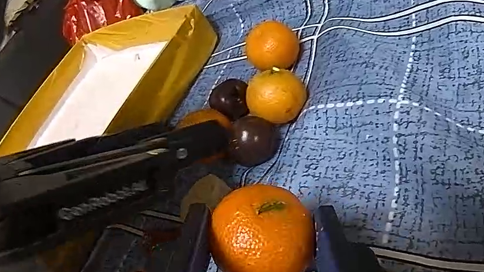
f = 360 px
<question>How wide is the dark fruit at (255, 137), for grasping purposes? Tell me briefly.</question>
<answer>I'd say 26 millimetres.</answer>
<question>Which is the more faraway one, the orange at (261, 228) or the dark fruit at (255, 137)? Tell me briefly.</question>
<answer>Probably the dark fruit.</answer>
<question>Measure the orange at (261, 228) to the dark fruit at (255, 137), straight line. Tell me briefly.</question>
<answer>I get 89 millimetres.</answer>
